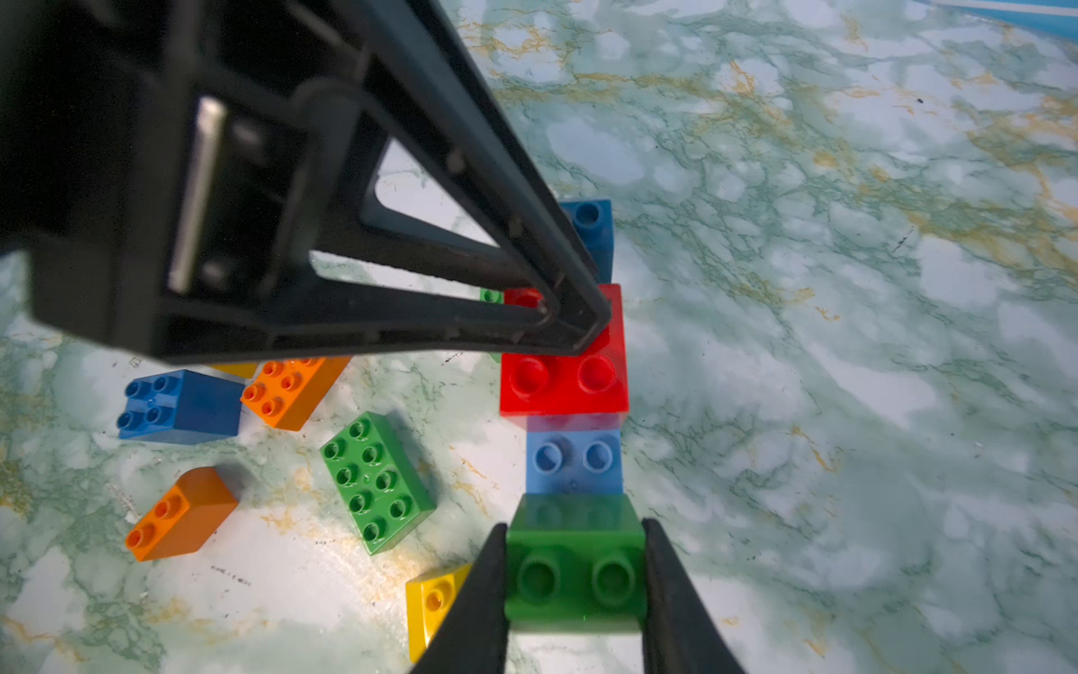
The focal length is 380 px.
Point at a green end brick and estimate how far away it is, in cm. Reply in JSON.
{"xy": [383, 492], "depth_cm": 19.5}
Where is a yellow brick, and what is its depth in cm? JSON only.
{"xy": [432, 591], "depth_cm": 16.8}
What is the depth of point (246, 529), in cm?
21.4
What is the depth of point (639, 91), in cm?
29.6
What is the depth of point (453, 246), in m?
0.10
